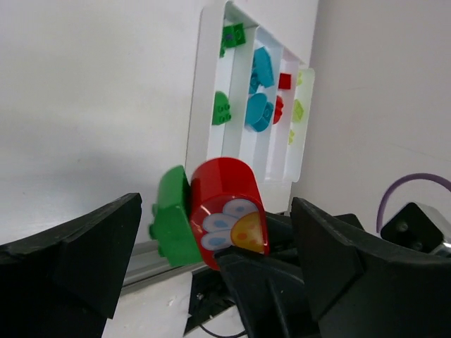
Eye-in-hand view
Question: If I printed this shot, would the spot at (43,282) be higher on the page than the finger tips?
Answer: No.

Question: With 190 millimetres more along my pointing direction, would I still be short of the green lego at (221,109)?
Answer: Yes.

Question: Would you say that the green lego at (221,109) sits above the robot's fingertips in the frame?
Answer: Yes.

